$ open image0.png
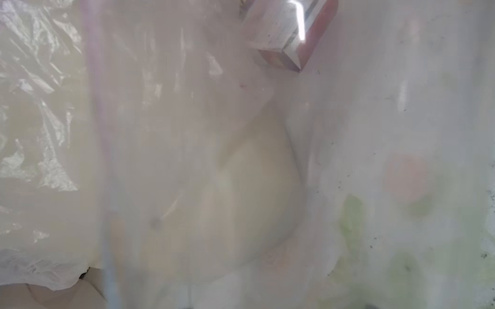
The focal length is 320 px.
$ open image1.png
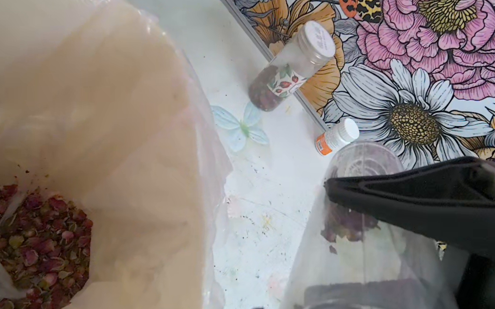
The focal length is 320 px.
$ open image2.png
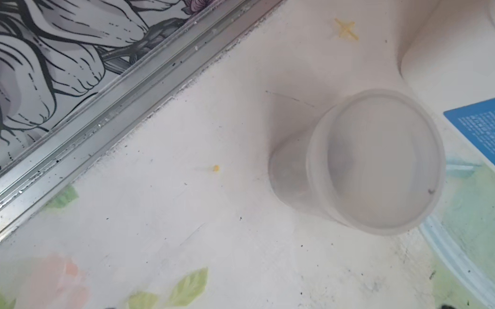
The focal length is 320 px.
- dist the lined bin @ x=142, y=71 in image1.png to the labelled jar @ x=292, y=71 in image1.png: 13.5 inches
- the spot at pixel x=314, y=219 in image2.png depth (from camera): 9.2 inches
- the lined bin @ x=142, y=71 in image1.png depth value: 7.9 inches
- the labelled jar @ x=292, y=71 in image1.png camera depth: 19.9 inches
